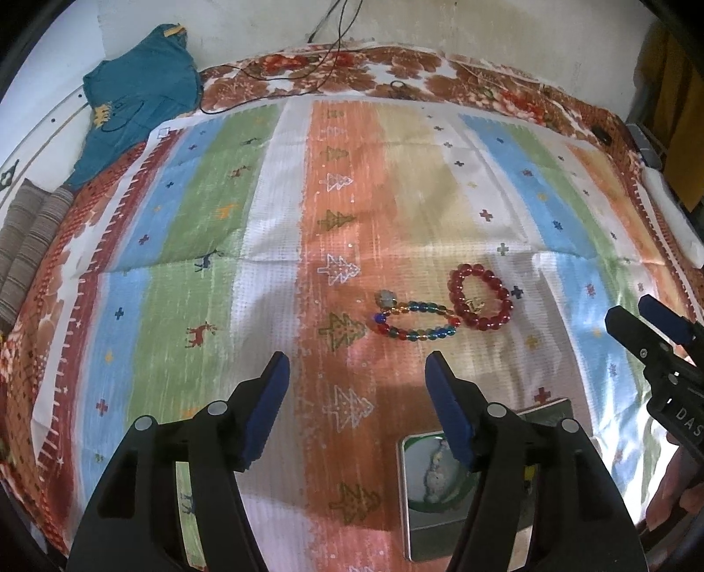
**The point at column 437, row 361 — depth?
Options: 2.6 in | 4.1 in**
4.1 in

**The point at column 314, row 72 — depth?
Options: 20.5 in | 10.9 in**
20.5 in

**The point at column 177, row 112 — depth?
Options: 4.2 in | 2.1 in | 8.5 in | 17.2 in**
17.2 in

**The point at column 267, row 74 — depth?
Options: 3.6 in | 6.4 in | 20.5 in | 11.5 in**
20.5 in

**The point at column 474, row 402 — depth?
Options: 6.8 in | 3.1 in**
3.1 in

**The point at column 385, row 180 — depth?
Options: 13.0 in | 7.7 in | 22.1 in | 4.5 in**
13.0 in

